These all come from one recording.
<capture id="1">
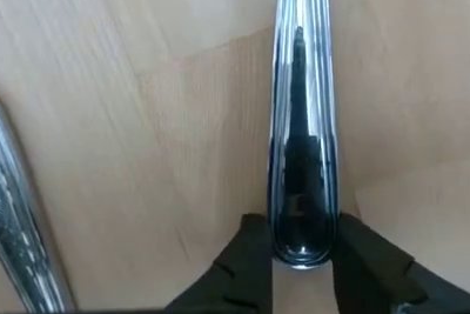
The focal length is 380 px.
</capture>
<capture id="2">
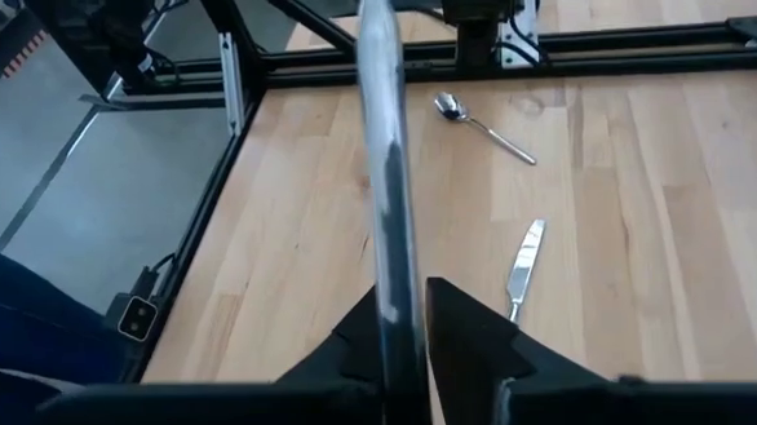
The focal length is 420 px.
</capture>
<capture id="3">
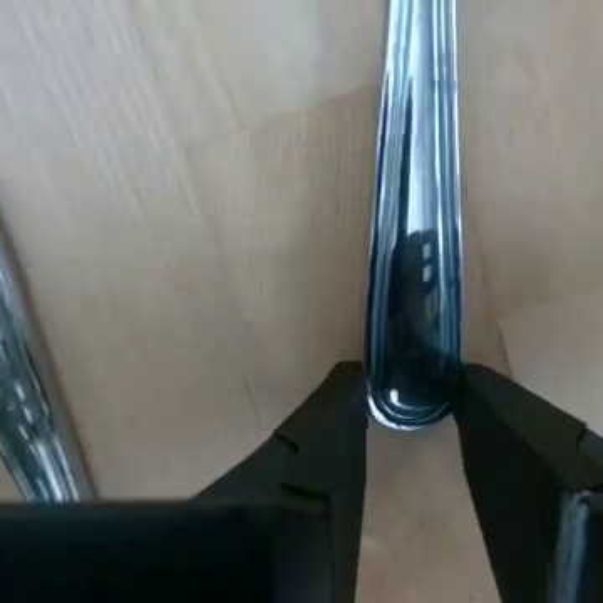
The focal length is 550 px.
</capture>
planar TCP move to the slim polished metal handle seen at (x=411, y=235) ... Left: 0.2 centimetres / up: 3.4 centimetres.
